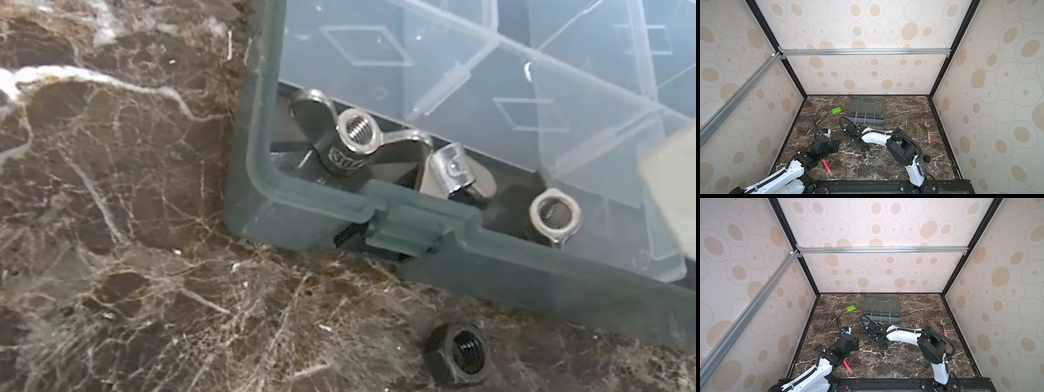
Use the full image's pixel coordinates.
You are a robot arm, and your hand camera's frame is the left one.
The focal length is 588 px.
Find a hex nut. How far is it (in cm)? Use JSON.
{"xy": [551, 213], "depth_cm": 23.6}
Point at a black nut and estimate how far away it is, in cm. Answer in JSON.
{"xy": [460, 352], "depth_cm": 21.7}
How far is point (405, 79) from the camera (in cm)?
21.6
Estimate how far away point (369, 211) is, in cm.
17.1
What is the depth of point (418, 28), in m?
0.191
